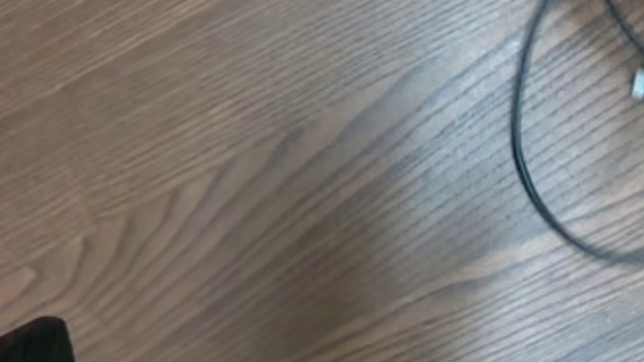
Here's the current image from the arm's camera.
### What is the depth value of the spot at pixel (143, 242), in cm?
41.1 centimeters

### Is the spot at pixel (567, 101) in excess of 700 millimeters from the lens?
no

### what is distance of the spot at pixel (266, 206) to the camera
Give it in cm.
39.9 centimeters

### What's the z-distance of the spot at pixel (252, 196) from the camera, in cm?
40.0 centimeters

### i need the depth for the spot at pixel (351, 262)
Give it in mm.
392 millimeters

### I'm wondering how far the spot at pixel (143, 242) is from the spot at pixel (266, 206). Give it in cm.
7.9 centimeters

